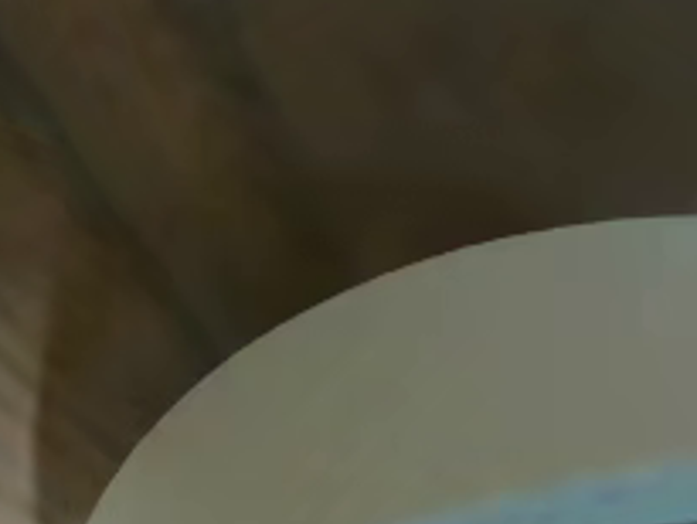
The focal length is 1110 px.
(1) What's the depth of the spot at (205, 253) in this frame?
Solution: About 8.9 cm from the camera.
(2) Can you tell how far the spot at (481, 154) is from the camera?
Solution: It's about 9.3 cm away.
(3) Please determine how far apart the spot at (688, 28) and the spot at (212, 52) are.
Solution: Roughly 3.7 cm in a straight line.
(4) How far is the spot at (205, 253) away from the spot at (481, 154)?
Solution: Close to 2.3 cm.
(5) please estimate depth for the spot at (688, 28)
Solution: That's 9.3 cm.
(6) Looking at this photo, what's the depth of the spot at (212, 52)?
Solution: About 8.0 cm.
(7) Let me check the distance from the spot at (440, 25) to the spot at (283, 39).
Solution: Roughly 1.2 cm in a straight line.
